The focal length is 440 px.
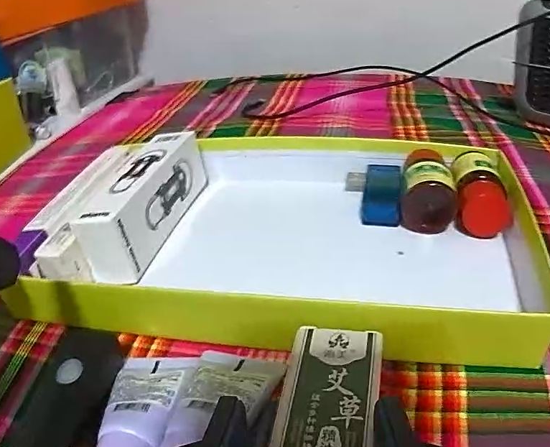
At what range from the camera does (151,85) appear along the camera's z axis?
0.780 m

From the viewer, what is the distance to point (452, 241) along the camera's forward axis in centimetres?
23.2

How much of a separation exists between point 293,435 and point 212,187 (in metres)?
0.220

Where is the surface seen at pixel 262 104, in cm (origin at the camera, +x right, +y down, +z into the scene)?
(-1.5, -13.2, 47.8)

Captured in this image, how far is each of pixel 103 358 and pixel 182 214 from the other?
0.126 metres

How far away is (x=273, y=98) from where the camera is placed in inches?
19.42

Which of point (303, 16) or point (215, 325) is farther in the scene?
point (303, 16)

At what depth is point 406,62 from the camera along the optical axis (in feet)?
2.155

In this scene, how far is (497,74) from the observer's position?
0.621 m

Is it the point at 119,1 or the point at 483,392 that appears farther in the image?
the point at 119,1

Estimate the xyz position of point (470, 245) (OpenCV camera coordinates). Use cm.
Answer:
(10.7, 1.0, 22.8)

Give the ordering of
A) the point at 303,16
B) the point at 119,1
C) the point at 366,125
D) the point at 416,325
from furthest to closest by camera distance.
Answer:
the point at 303,16 → the point at 119,1 → the point at 366,125 → the point at 416,325

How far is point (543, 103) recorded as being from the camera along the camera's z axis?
371 millimetres

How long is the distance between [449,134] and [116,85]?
55.7 centimetres

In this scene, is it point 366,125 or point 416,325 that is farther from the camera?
point 366,125

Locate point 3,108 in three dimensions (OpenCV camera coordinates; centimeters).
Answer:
(-32.6, -14.9, 45.1)

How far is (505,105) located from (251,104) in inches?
11.12

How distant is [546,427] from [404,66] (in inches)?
24.84

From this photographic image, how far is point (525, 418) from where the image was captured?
5.49 inches

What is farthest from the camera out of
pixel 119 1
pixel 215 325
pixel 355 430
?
pixel 119 1

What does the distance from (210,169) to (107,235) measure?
115mm

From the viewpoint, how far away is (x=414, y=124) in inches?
15.33

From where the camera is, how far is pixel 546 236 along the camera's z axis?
23.4 cm
